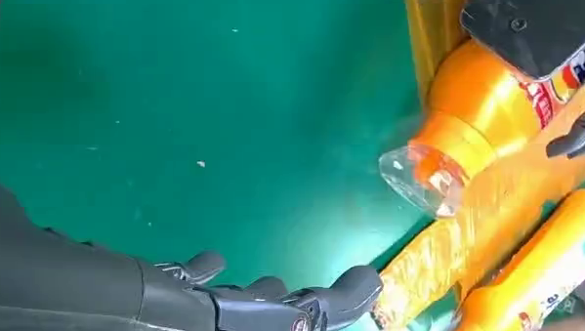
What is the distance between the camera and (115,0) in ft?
0.581

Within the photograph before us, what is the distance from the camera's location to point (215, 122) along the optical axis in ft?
0.755

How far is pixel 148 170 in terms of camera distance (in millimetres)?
219

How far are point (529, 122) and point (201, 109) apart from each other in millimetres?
213

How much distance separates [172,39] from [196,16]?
16 millimetres

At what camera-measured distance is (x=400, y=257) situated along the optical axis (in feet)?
1.291

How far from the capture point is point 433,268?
0.437 m

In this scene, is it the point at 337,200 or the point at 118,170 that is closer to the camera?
the point at 118,170

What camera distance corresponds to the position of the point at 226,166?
247 millimetres

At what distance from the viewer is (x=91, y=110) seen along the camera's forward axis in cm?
19.0

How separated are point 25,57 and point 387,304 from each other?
1.199 ft

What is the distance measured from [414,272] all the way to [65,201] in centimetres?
32.9

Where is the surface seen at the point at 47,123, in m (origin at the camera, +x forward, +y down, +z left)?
(0.182, -0.019, 0.108)

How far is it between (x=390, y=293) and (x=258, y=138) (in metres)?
0.240

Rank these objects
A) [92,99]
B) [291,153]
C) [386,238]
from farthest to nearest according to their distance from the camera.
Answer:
[386,238] > [291,153] > [92,99]

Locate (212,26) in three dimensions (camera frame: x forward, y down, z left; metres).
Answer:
(0.206, -0.068, 0.039)

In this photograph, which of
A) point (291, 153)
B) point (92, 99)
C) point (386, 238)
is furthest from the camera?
point (386, 238)

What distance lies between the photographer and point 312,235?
0.318m

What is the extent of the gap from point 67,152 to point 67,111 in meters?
0.020

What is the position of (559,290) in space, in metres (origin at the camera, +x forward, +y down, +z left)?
(0.485, 0.143, -0.303)

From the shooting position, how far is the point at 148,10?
0.186 m

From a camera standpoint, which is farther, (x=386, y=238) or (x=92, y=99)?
(x=386, y=238)
